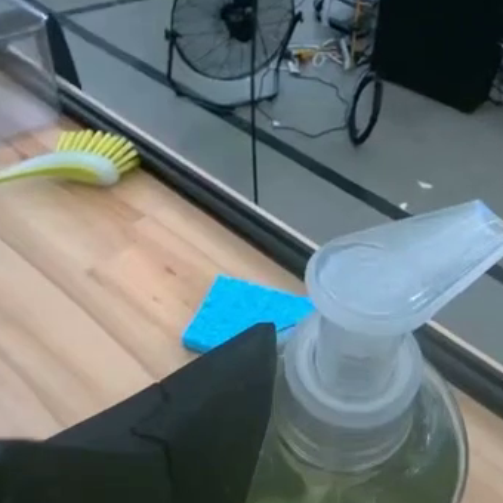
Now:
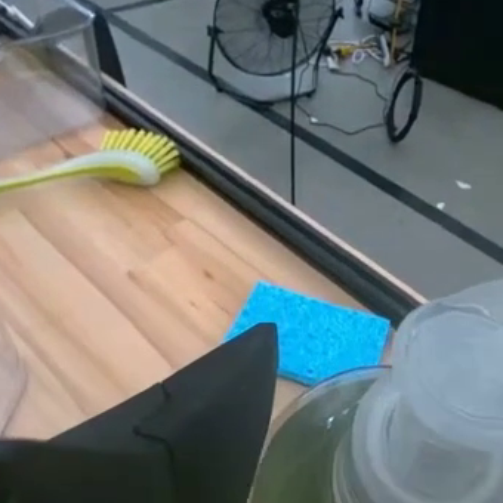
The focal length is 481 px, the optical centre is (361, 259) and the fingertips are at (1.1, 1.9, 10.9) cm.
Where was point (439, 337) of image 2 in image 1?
[344, 264]
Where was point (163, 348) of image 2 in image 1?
[126, 342]
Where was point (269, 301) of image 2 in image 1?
[231, 293]
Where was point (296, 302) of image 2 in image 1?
[257, 294]
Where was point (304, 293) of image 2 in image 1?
[265, 285]
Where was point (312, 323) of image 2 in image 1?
[274, 312]
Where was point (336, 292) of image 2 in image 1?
[296, 283]
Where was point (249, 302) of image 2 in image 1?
[210, 295]
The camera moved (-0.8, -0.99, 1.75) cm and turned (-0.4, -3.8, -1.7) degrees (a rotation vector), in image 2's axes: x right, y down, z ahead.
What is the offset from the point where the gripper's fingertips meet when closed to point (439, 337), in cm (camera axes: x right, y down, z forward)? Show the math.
Same point in image 1: (344, 264)
Lens distortion: small
With the camera's turn undone = (344, 264) rotated by (0.4, 3.8, 1.7) degrees = (376, 261)
Parallax in y = 261 − 337 = -76 px
Pixels from centre = 261 − 259 = 2 px
Depth = (focal length × move down − pixels from centre × move ahead) / parallax = (481 × (-0.99) − 2 × 1.75) / (-76) = (-476.19 − 3.5) / (-76) = -479.69 / (-76) = 6.3 cm
Right of the camera = (x − centre x) × depth / focal length = (439 − 361) × 6.3 / 481 = 1.0 cm
Down from the camera = (y − centre y) × depth / focal length = (337 − 259) × 6.3 / 481 = 1.0 cm
Offset = (right, down, depth) − fingertips = (1.0, 1.0, 6.3) − (1.1, 1.9, 10.9) = (-0.1, -0.9, -4.6) cm
Is that point where the fingertips would close? no
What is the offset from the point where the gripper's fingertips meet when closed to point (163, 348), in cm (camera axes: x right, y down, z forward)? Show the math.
Same point in image 1: (126, 342)
Lens distortion: small
With the camera's turn undone = (126, 342) rotated by (0.4, 3.8, 1.7) degrees = (162, 330)
Parallax in y = 330 − 348 = -18 px
Pixels from centre = 330 − 259 = 71 px
Depth = (focal length × move down − pixels from centre × move ahead) / parallax = (481 × (-0.99) − 71 × 1.75) / (-18) = (-476.19 − 124.25) / (-18) = -600.44 / (-18) = 33.4 cm
Right of the camera = (x − centre x) × depth / focal length = (163 − 361) × 33.4 / 481 = -13.7 cm
Down from the camera = (y − centre y) × depth / focal length = (348 − 259) × 33.4 / 481 = 6.2 cm
Offset = (right, down, depth) − fingertips = (-13.7, 6.2, 33.4) − (1.1, 1.9, 10.9) = (-14.8, 4.3, 22.5) cm
Is that point where the fingertips would close? no
